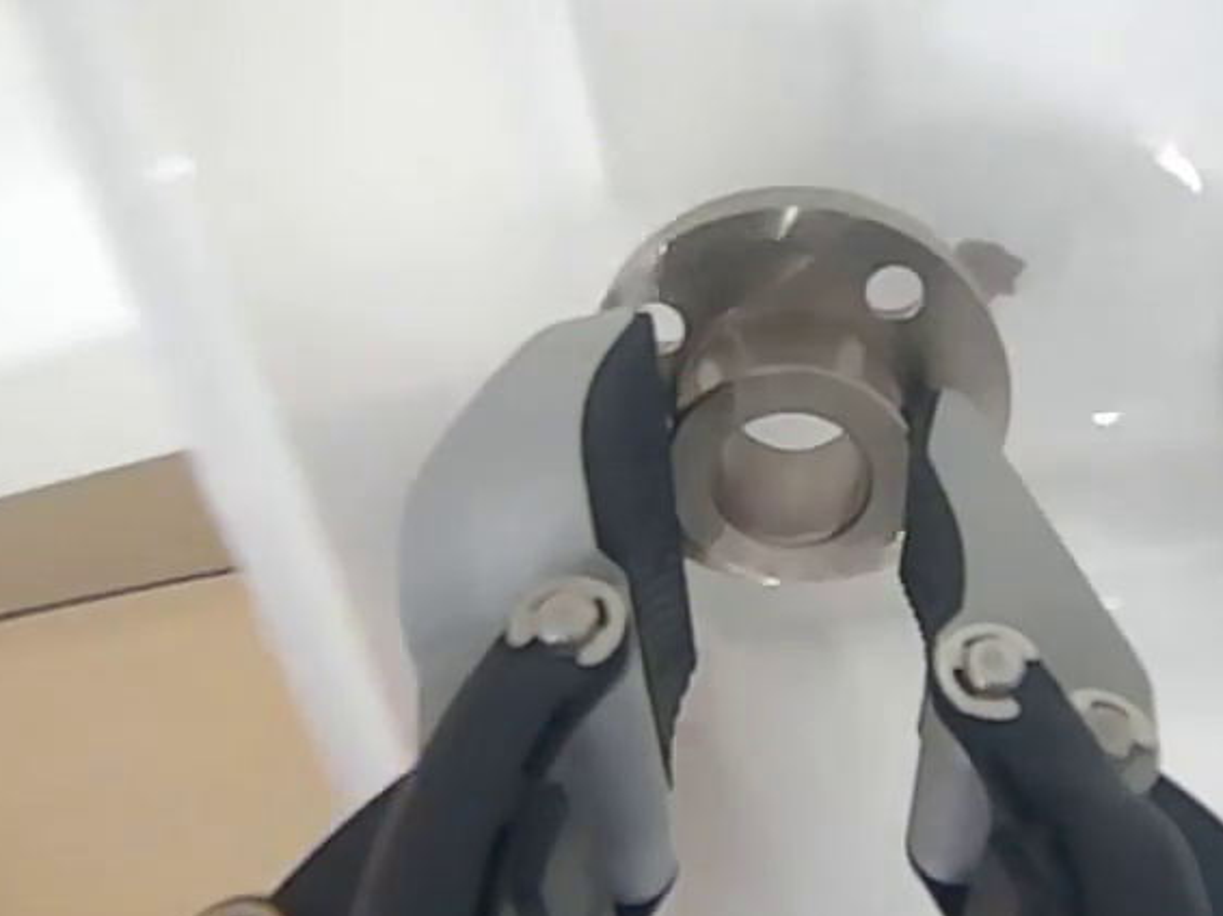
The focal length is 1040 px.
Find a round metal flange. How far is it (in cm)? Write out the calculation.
Location: (798, 312)
Edges: (760, 191), (884, 564)
Span in the image = sqrt((884 - 760)^2 + (564 - 191)^2) = 393 px
Actual span ≈ 5.1 cm
Depth = focal length * actual span / span in the image = 1040 * 5.1 / 393 = 13.5 cm
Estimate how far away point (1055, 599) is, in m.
0.102
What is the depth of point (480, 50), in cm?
15.4
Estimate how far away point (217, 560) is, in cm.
21.3
